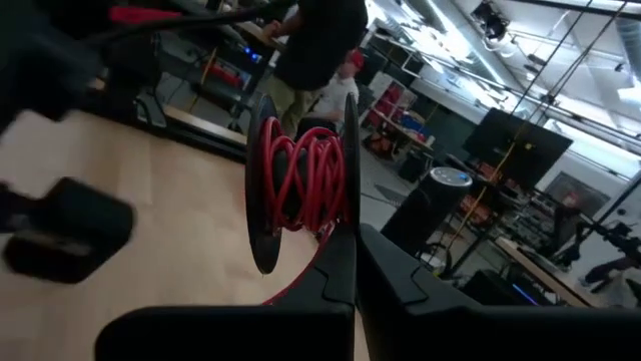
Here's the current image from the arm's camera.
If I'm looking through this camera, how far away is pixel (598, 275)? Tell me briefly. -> 2.19 metres, roughly.
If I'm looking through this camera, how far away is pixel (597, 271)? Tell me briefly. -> 2.20 metres, roughly.
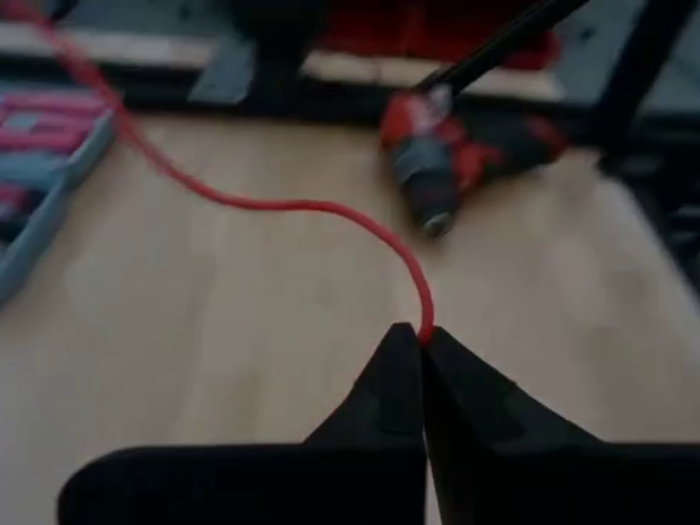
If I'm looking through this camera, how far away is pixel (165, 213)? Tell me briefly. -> 0.39 metres, roughly.
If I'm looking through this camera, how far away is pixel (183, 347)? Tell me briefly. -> 0.30 metres, roughly.
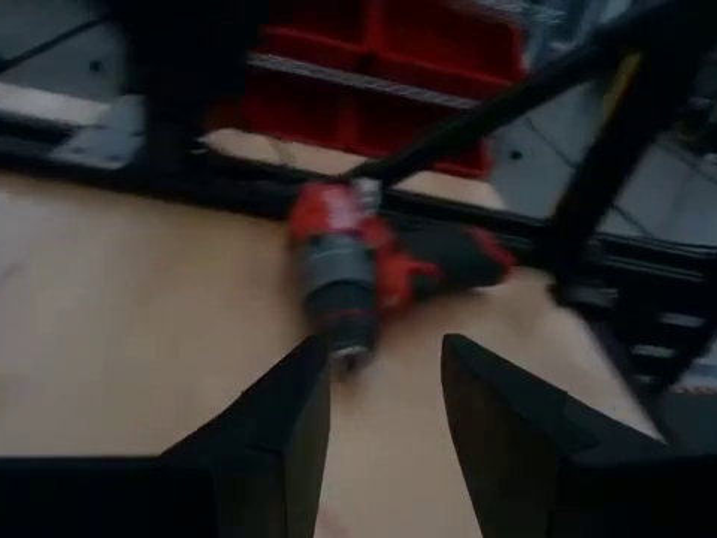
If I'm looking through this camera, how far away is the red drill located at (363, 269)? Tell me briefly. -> 0.30 metres, roughly.
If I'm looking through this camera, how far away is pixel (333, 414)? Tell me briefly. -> 0.26 metres, roughly.
